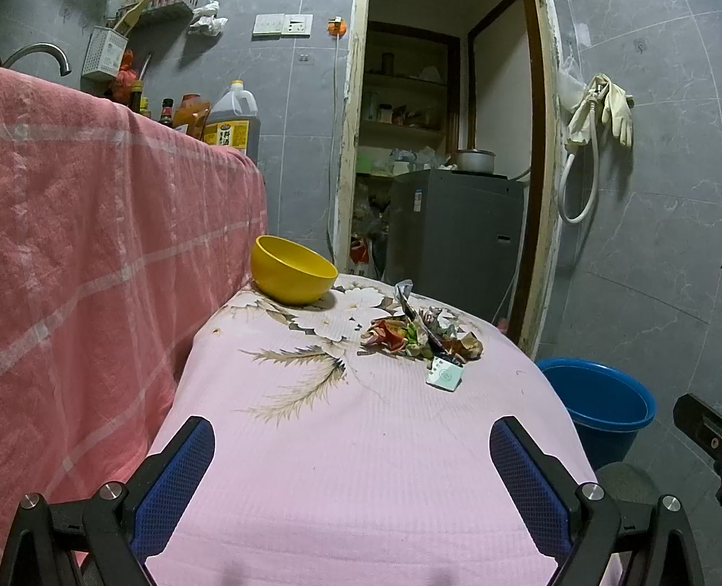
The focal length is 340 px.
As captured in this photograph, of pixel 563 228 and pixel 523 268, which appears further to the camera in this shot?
pixel 523 268

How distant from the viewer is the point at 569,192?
958mm

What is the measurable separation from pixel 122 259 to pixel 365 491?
0.241 metres

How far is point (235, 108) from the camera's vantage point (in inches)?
26.67

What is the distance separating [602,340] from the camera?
2.836ft

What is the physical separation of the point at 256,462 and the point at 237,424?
0.043 m

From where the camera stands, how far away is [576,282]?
3.336 feet

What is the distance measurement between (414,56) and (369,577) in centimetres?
259.9

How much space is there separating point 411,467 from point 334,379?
0.418 feet

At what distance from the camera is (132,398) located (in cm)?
21.7

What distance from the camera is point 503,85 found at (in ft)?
4.814

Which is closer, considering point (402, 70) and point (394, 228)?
point (394, 228)

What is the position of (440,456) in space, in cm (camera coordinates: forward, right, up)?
(22.4, 6.1, -12.1)

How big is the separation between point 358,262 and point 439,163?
935 mm

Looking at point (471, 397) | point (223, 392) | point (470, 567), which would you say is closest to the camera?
point (470, 567)

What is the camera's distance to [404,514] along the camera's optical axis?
16.8cm

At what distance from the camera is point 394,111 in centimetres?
203.3

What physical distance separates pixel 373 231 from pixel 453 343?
60.51 inches

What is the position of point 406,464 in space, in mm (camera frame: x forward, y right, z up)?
(212, 33, -120)

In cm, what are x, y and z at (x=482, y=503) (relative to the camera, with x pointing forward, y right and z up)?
(18.0, 8.3, -13.8)

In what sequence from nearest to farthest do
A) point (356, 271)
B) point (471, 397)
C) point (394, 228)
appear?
point (471, 397) → point (394, 228) → point (356, 271)

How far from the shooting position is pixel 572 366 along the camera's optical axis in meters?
0.589

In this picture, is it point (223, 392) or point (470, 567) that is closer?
point (470, 567)
